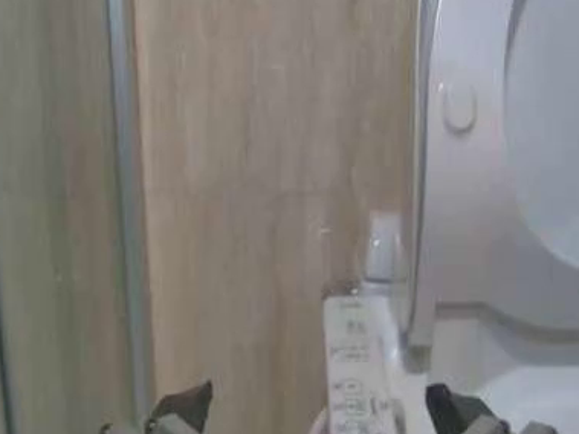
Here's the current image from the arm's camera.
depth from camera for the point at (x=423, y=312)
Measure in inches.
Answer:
~21.5 in
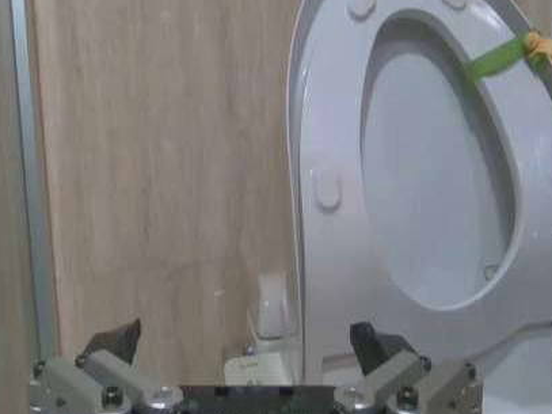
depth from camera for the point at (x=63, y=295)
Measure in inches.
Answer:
~32.4 in
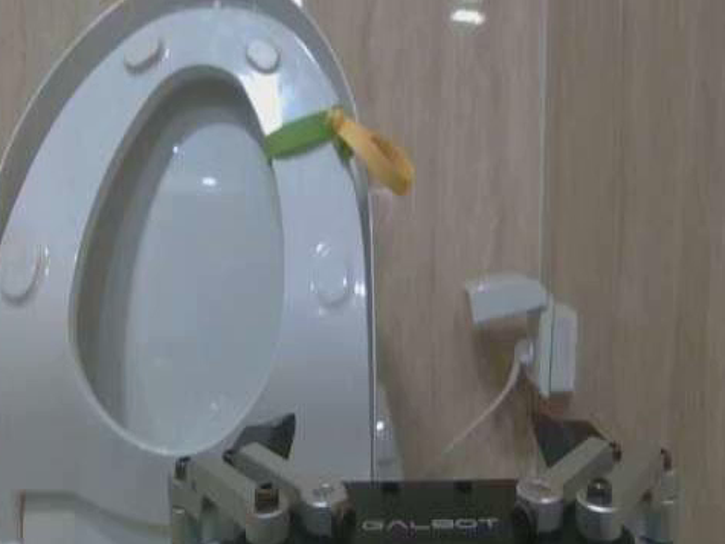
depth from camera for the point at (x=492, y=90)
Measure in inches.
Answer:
~34.0 in
